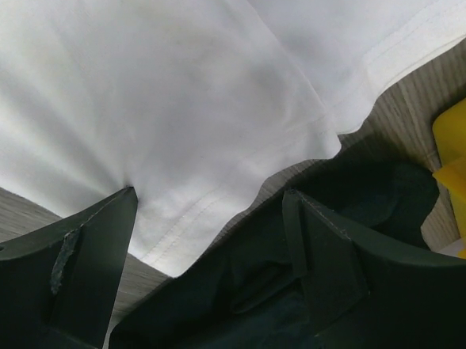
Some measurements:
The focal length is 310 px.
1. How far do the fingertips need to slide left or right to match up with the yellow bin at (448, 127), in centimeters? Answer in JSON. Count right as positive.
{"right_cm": 12.6}
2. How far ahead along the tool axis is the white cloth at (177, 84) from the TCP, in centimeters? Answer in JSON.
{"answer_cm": 2.0}
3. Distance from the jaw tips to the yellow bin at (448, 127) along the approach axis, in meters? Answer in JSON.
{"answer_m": 0.034}
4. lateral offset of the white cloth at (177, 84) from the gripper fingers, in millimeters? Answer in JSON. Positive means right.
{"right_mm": -11}
